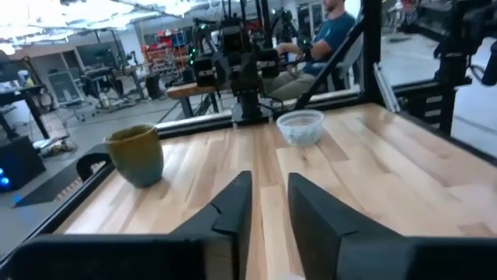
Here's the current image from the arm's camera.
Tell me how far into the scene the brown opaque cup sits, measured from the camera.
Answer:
Depth: 47.6 centimetres.
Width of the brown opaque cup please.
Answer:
About 9.3 centimetres, judging by the image.
